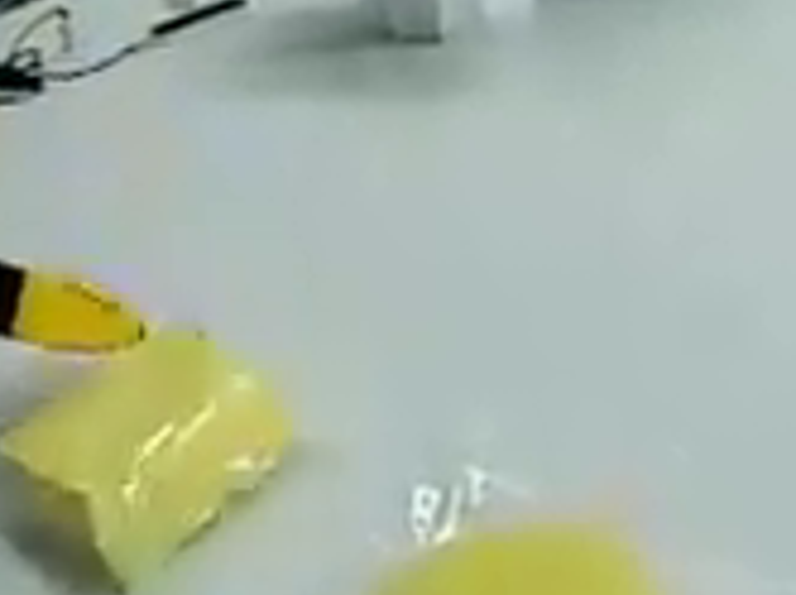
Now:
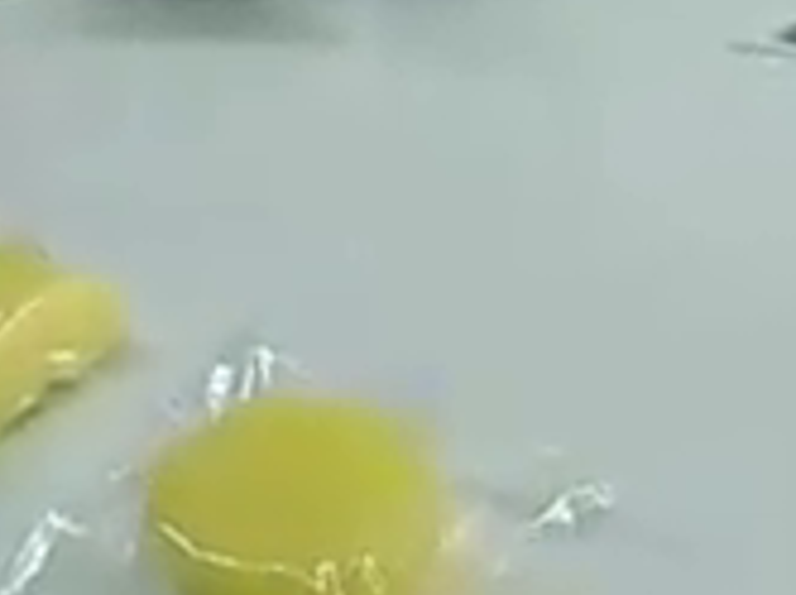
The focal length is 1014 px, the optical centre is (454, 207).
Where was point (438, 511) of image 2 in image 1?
out of view
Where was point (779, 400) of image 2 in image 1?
out of view
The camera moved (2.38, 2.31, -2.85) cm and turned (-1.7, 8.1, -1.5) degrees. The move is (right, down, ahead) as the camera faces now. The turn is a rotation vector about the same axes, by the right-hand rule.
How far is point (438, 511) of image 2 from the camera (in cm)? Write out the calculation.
Match in image 1: out of view, so can't triangulate
Depth by eye ≈ 25.1 cm
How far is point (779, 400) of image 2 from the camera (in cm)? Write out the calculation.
Match in image 1: out of view, so can't triangulate
Depth by eye ≈ 30.8 cm
